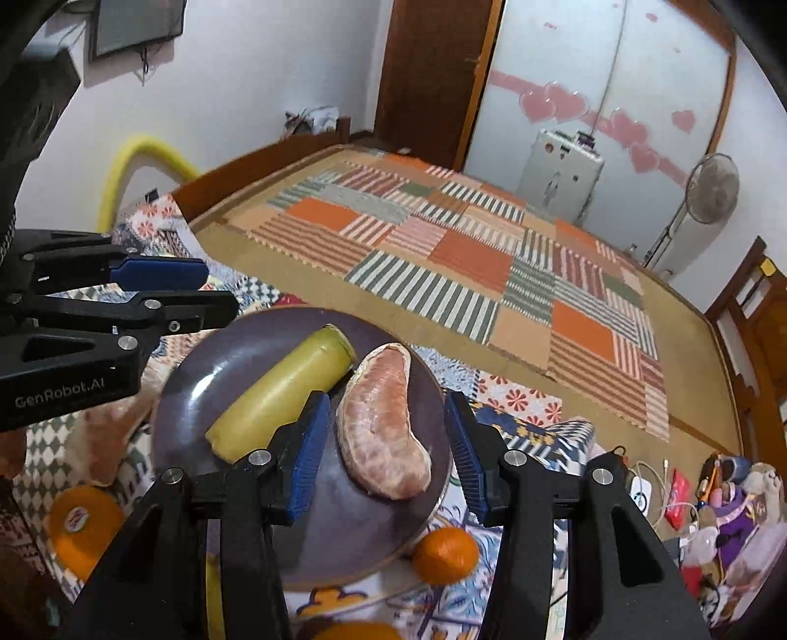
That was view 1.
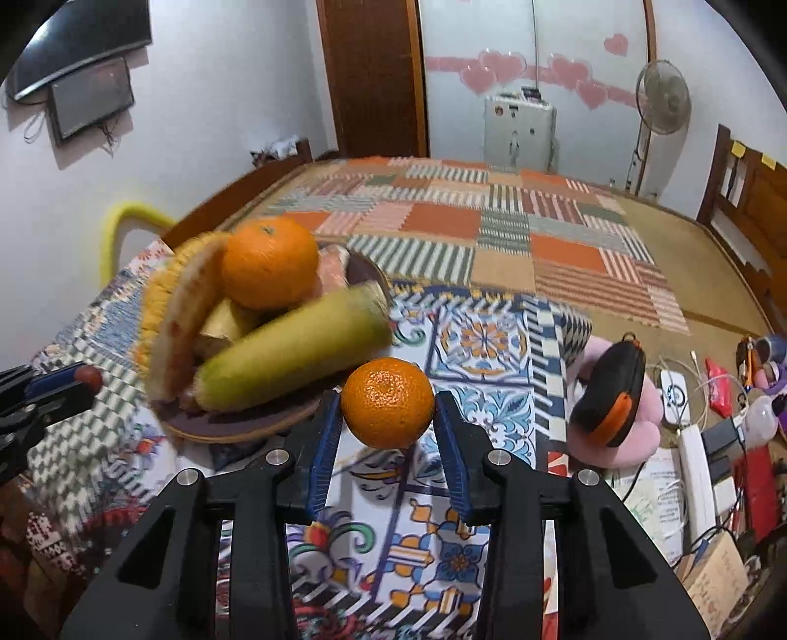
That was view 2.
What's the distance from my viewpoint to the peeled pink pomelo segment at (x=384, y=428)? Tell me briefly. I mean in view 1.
0.168 m or so.
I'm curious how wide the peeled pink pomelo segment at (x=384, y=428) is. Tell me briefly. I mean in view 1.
I'd put it at 0.044 m.
